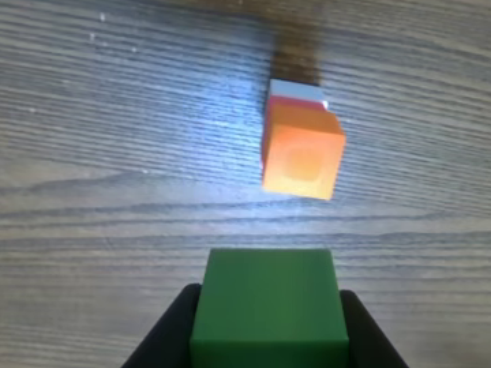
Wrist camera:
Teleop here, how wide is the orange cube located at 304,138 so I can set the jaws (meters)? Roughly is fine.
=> roughly 0.03 meters
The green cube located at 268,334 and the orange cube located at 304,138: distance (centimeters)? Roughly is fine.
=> roughly 9 centimeters
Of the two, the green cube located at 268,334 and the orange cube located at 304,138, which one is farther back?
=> the orange cube
